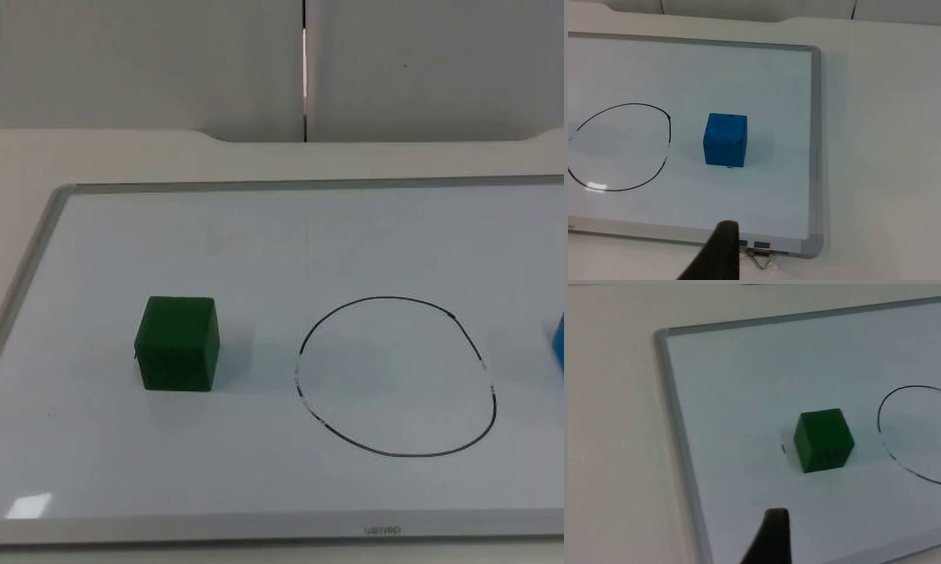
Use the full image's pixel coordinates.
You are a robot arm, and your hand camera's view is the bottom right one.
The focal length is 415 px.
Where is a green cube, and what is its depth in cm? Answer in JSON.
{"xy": [824, 440], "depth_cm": 43.6}
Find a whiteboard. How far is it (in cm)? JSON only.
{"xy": [733, 374], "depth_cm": 55.4}
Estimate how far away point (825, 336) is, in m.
0.625
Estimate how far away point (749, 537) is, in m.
0.419
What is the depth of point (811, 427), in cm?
44.4
